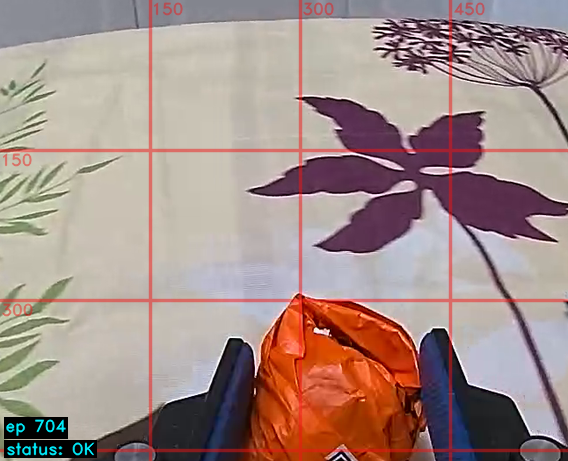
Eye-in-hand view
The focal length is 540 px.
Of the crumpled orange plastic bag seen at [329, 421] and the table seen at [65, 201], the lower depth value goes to the crumpled orange plastic bag.
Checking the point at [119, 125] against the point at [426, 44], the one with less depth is the point at [119, 125].
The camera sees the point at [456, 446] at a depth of 0.080 metres.
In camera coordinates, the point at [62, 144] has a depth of 0.258 metres.
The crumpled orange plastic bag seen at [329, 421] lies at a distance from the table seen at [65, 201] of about 0.170 metres.
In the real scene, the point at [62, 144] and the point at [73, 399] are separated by 0.147 metres, point to point.
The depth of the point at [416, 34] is 0.343 metres.
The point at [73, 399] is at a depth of 0.157 metres.
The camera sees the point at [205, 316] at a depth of 0.181 metres.
